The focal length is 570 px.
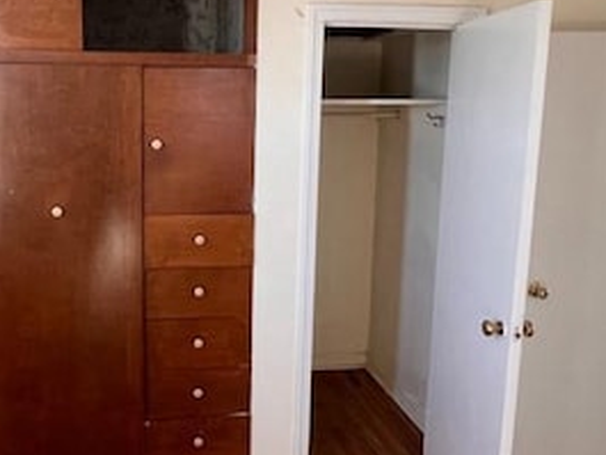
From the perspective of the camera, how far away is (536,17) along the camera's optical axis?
1.83m

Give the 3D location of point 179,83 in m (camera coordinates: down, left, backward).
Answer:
(-0.54, 0.47, -2.04)

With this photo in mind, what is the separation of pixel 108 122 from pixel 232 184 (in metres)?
0.52

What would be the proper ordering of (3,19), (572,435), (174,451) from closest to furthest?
(3,19)
(174,451)
(572,435)

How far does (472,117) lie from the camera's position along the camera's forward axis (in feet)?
7.34

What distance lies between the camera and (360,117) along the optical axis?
3368mm

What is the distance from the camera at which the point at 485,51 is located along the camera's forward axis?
83.6 inches

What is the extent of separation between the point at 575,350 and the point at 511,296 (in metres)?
0.84

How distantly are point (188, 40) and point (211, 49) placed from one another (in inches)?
4.6

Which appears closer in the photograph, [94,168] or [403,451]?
[94,168]

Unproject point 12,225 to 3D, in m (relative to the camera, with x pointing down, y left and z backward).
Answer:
(-0.01, 1.08, -1.94)

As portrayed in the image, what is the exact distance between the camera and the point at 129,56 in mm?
1944

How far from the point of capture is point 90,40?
224 cm

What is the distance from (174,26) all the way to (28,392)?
166 cm

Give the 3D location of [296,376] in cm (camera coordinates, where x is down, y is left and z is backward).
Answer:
(59, 7, -243)

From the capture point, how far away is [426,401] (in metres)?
2.80

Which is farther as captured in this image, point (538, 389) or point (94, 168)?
point (538, 389)

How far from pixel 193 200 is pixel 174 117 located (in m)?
0.32

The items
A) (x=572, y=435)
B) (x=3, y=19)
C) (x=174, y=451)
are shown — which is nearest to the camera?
(x=3, y=19)

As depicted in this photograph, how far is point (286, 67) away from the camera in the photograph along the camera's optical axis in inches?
85.4

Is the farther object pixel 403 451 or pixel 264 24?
pixel 403 451

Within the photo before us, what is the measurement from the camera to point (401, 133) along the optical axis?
3.19 meters

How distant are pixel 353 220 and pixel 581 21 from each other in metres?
1.50
